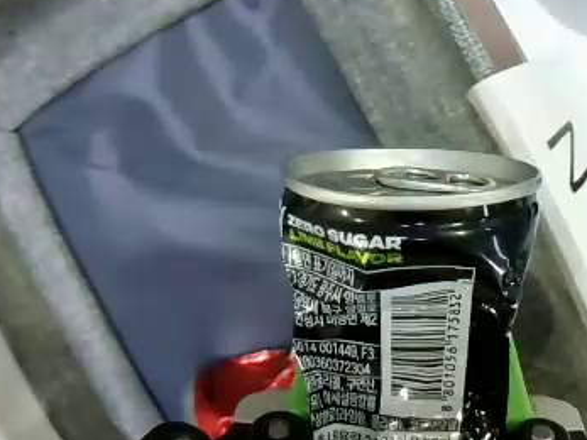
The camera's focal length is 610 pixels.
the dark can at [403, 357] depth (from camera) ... 10.3 cm
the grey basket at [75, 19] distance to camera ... 26.4 cm
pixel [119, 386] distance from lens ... 28.7 cm
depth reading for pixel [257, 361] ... 28.2 cm
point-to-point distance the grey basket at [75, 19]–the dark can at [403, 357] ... 23.2 cm
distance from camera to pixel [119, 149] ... 28.6 cm
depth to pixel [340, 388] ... 10.8 cm
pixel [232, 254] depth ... 28.5 cm
